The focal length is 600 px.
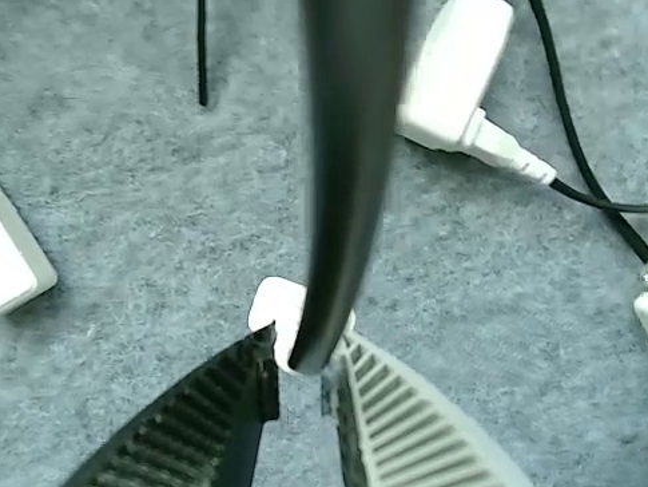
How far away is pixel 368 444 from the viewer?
9.4cm

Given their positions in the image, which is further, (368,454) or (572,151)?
(572,151)

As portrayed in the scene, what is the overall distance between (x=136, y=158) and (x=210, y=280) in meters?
0.052

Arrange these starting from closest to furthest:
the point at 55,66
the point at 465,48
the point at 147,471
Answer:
1. the point at 147,471
2. the point at 465,48
3. the point at 55,66

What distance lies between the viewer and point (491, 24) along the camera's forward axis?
19.2cm

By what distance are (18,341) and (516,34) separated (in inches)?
8.55

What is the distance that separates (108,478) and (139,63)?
17.0cm

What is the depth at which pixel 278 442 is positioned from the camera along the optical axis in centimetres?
23.7

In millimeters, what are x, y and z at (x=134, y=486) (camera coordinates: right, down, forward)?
(-27, 34, 84)

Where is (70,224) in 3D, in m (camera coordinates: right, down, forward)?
(-0.095, -0.007, 0.225)

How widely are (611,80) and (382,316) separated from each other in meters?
0.120

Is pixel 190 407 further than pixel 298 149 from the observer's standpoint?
No

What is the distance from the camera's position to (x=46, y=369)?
231 mm

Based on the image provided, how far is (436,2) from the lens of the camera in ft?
0.712

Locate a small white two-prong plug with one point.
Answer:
[281,315]

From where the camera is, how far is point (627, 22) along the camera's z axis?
0.720 ft

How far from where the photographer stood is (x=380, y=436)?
0.313 feet

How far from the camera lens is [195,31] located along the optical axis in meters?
0.218
